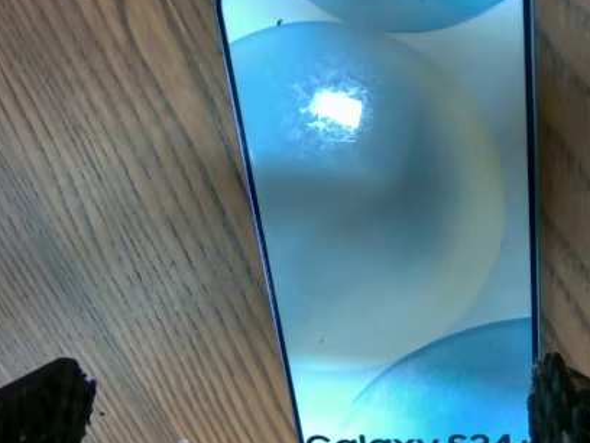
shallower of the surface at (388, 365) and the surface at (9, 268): the surface at (388, 365)
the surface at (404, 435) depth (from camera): 0.14 metres
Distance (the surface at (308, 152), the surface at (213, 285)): 0.06 metres
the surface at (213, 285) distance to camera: 0.15 metres
